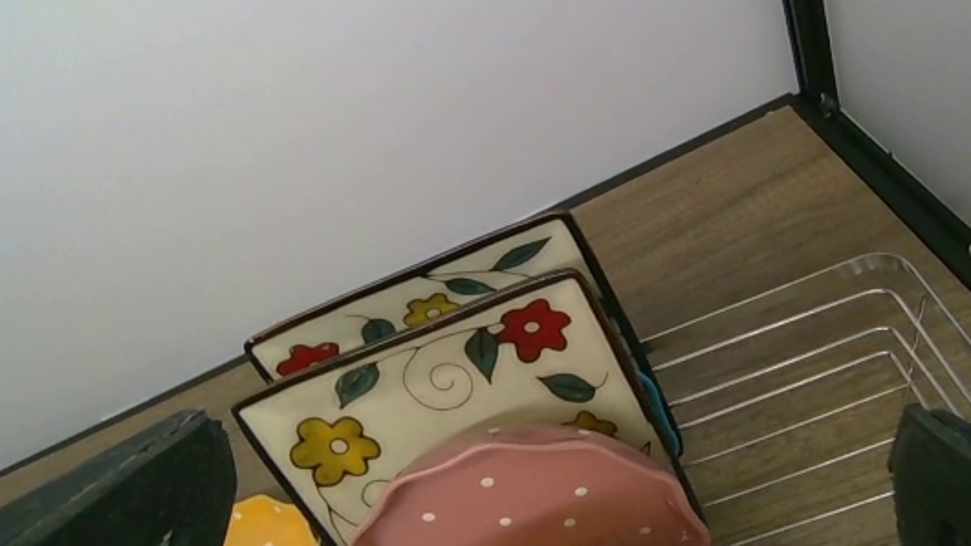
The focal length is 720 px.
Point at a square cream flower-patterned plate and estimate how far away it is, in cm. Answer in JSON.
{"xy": [528, 356], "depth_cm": 38.6}
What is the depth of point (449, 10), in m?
0.64
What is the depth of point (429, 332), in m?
0.37
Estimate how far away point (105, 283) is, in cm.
72.4
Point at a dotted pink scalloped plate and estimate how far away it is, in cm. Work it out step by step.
Position in the image: (537, 497)
Edge pixels: (354, 536), (686, 499)
Apparent span = sqrt((686 - 354)**2 + (536 - 499)**2) = 334 px
Physical span ~ 17.2 cm
Distance = focal length * physical span / apparent span = 720 * 17.2 / 334 = 37.1 cm
